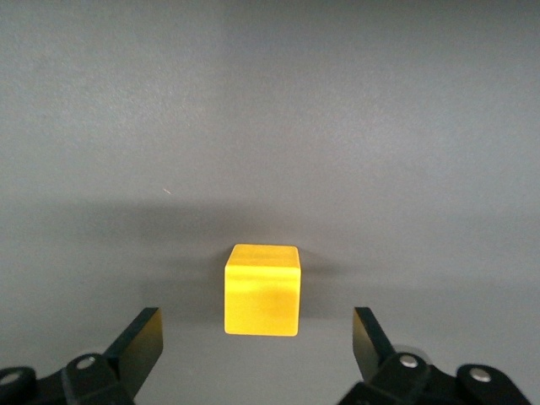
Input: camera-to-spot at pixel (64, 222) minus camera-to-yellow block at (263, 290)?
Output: 0.047 m
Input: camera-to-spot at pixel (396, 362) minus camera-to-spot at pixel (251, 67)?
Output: -0.134 m
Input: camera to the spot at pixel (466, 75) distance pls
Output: 0.239 m
